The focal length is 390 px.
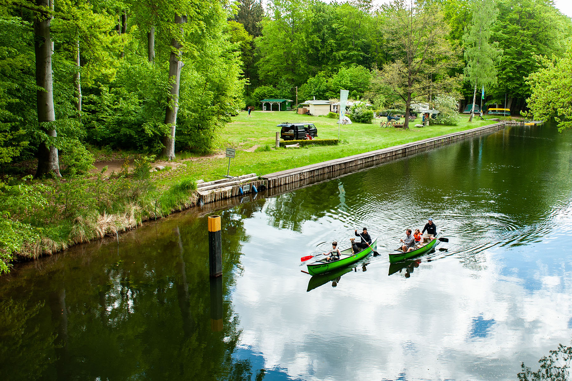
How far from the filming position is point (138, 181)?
17875 mm

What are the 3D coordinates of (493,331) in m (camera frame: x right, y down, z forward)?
(5.57, 3.79, 10.54)

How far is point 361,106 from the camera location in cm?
5619

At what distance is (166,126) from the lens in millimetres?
24672

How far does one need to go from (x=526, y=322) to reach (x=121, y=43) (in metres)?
24.1

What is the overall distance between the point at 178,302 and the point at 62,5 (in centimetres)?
1511

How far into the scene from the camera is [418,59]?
166ft

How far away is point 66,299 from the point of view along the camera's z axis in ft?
38.4

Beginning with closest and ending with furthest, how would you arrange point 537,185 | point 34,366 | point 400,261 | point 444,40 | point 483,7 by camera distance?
1. point 34,366
2. point 400,261
3. point 537,185
4. point 444,40
5. point 483,7

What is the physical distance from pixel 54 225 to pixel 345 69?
2529 inches

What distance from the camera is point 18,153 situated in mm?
13320

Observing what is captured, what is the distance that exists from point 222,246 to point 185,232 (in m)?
2.16

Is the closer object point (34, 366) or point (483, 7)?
point (34, 366)

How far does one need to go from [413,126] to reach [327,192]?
36.4m

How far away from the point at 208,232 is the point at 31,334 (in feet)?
19.0

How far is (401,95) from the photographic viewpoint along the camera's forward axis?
167 ft

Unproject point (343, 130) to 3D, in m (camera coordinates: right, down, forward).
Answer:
(6.78, -7.12, 46.53)

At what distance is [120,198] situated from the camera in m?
17.0

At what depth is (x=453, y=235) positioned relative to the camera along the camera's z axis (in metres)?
17.0

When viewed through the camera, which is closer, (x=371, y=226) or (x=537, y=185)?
(x=371, y=226)

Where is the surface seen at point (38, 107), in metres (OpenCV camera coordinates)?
(-11.04, -3.71, 17.50)

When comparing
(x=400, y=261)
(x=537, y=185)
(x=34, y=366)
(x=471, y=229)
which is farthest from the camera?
(x=537, y=185)

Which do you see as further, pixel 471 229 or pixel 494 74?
pixel 494 74
